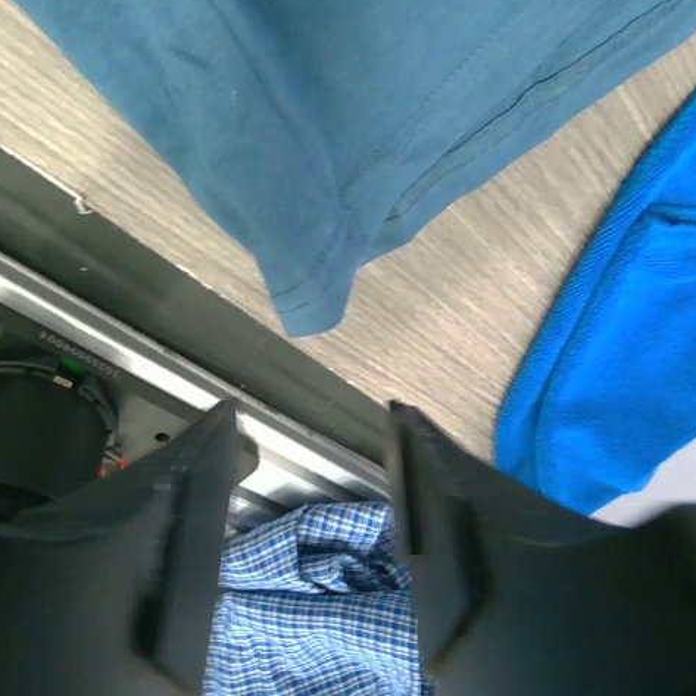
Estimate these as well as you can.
1. If the image were rotated by two quarter turns, would the bright blue terry cloth located at (668, 324) sit on the left or right? Answer in JSON.
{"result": "left"}
2. After a vertical flip (top swapped with bottom), which half of the image would the part of the bright blue terry cloth located at (668, 324) be in, left or right? Answer in JSON.
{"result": "right"}
